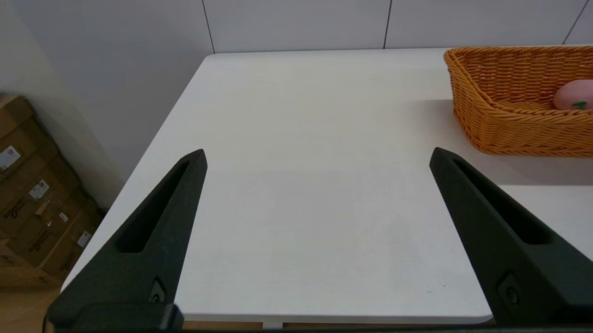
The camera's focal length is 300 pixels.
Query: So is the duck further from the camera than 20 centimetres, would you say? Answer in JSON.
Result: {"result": null}
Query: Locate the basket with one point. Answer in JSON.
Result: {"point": [509, 130]}
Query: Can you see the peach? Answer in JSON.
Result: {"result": true}
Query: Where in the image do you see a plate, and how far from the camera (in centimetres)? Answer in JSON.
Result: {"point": null, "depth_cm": null}
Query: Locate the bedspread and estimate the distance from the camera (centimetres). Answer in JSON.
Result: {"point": null, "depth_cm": null}
